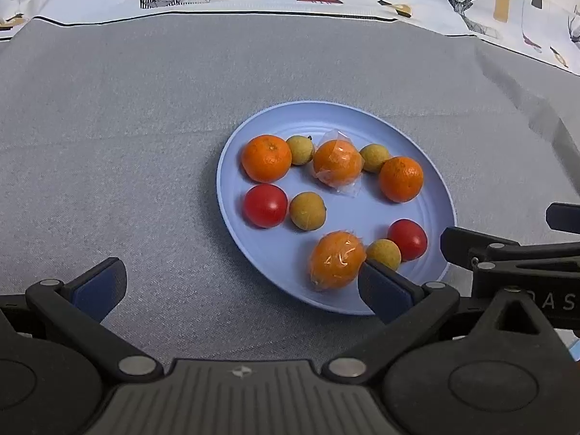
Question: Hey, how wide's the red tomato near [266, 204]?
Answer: approx. 32mm

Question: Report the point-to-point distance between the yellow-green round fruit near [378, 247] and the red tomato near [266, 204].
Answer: approx. 86mm

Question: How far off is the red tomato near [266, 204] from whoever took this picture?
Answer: approx. 250mm

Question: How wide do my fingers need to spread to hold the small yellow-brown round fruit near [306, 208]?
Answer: approx. 27mm

